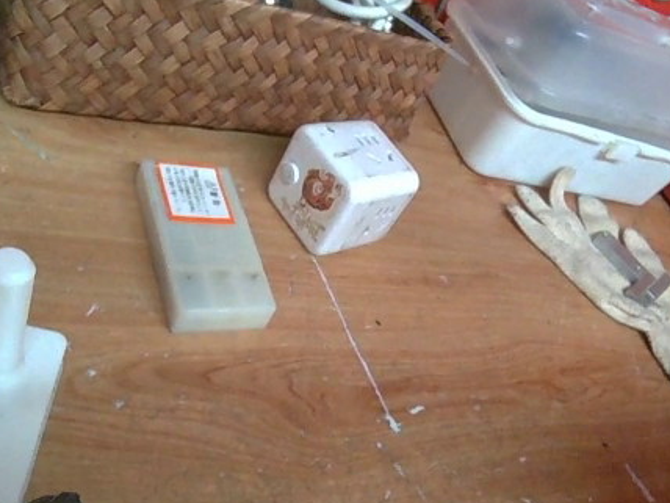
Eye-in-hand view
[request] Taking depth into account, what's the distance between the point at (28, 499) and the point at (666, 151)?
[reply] 22.0in.
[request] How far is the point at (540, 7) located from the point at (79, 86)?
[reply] 12.6in.
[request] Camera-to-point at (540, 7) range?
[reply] 17.8in.
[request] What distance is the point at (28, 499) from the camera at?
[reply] 8.3in.
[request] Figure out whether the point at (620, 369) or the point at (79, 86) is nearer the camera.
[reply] The point at (79, 86).
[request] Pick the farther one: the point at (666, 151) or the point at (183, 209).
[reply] The point at (666, 151).
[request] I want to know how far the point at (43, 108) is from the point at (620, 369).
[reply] 15.7in.
